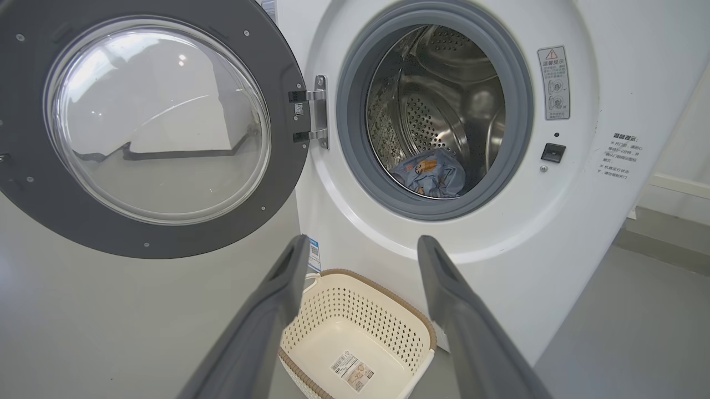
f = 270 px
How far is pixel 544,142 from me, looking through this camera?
31.2 cm.
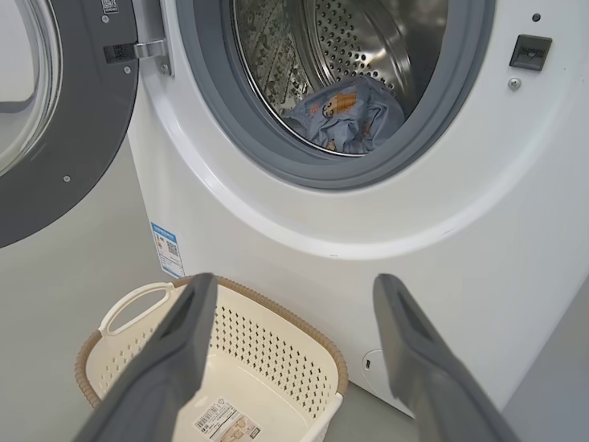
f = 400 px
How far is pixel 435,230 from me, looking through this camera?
35.3 cm.
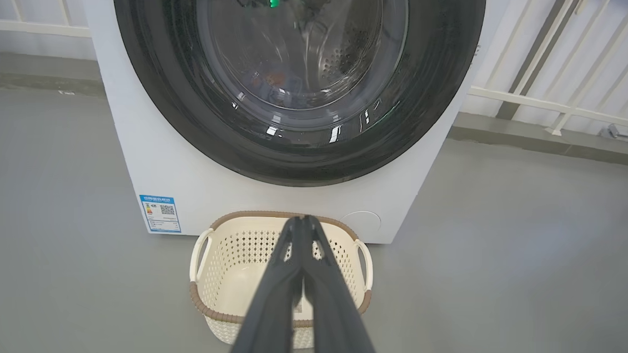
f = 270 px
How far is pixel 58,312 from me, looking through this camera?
42.6 cm.
